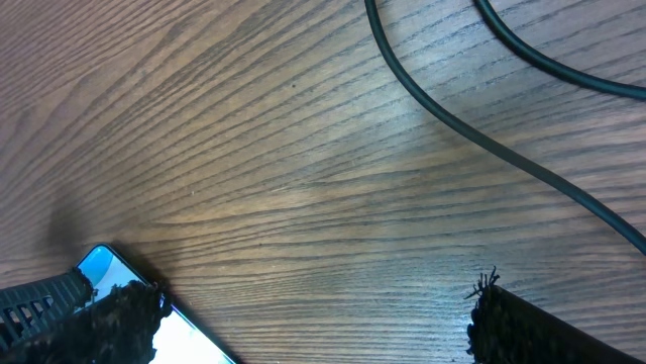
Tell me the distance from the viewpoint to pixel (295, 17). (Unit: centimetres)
17.8 cm
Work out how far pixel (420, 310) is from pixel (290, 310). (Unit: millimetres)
84 mm
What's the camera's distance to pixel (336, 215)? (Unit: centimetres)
19.2 cm
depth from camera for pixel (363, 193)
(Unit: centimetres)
18.3 cm
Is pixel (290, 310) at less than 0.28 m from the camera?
yep
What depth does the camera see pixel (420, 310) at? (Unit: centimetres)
18.4 cm
